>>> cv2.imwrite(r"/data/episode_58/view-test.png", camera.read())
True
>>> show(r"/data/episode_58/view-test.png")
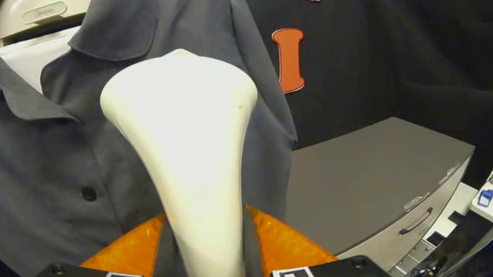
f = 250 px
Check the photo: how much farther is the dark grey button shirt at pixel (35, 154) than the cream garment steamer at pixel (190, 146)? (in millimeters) The front-to-back separation from the cream garment steamer at pixel (190, 146) back to the dark grey button shirt at pixel (35, 154) is 57 millimetres.
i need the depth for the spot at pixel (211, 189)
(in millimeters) Relative to the camera, the spot at pixel (211, 189) sits at a depth of 120 millimetres.
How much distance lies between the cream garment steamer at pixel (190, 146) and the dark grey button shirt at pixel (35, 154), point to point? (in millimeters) Measured point to point, the cream garment steamer at pixel (190, 146) and the dark grey button shirt at pixel (35, 154) are 186 millimetres apart.
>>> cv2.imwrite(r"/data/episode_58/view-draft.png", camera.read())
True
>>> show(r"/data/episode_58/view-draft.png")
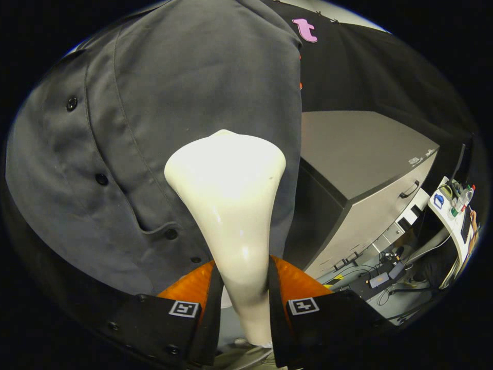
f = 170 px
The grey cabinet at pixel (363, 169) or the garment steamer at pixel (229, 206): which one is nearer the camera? Of the grey cabinet at pixel (363, 169) and the garment steamer at pixel (229, 206), the camera is closer to the garment steamer.
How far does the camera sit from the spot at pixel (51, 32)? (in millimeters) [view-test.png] The depth of the spot at pixel (51, 32) is 169 millimetres.
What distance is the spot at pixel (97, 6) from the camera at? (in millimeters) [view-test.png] The range from the camera to the spot at pixel (97, 6) is 154 millimetres.
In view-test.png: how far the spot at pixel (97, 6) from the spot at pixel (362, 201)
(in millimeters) The straight-line distance between the spot at pixel (97, 6) and the spot at pixel (362, 201) is 480 millimetres.
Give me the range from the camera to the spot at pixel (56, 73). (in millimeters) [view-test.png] The spot at pixel (56, 73) appears at a camera distance of 171 millimetres.
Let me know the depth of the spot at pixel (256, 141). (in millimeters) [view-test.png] The camera sees the spot at pixel (256, 141) at a depth of 275 millimetres.
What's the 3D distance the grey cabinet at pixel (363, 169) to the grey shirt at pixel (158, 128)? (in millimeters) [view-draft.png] The real-world distance between the grey cabinet at pixel (363, 169) and the grey shirt at pixel (158, 128) is approximately 249 millimetres.
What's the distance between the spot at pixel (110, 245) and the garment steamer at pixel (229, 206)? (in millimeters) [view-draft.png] Between the spot at pixel (110, 245) and the garment steamer at pixel (229, 206), the distance is 192 millimetres.
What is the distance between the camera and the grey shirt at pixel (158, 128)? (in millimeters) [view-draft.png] The distance from the camera to the grey shirt at pixel (158, 128) is 130 millimetres.
